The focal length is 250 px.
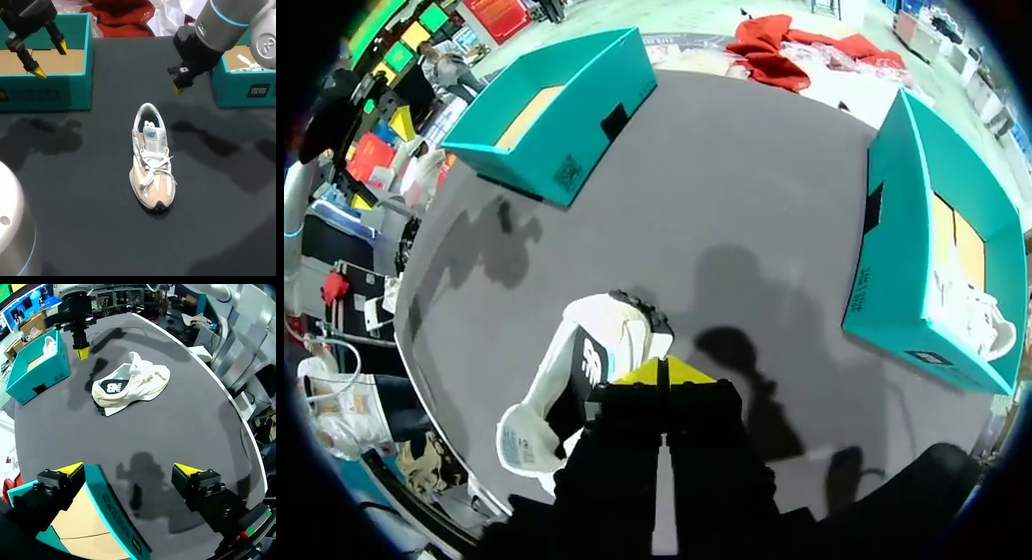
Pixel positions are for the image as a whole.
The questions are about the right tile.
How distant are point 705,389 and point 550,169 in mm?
307

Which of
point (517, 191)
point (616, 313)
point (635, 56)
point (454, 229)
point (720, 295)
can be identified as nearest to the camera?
point (616, 313)

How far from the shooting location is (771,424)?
218 millimetres

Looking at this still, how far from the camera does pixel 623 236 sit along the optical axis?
0.313m

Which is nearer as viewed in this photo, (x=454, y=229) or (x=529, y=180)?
(x=529, y=180)

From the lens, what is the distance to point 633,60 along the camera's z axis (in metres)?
0.293

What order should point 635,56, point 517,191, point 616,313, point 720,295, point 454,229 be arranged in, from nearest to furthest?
point 616,313 → point 720,295 → point 635,56 → point 517,191 → point 454,229

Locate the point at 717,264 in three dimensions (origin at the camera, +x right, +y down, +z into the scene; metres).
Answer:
(0.065, -0.006, 0.277)

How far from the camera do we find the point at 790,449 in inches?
8.00

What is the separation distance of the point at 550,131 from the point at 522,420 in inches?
12.31

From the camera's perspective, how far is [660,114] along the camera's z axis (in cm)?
35.9

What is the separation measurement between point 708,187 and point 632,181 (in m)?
0.105

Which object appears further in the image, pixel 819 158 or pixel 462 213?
pixel 462 213

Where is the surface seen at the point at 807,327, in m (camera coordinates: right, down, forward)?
(0.163, 0.065, 0.237)

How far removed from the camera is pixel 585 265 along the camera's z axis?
12.43 inches

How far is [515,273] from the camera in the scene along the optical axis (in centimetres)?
34.3

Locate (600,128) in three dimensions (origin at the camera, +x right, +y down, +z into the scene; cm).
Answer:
(-9.1, -21.1, 32.2)

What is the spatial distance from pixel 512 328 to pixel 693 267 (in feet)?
0.923

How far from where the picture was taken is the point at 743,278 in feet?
0.877

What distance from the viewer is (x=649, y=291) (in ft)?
0.946

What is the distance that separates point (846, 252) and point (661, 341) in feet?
0.814

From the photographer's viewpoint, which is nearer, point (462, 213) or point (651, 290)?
point (651, 290)

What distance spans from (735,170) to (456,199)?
0.649m
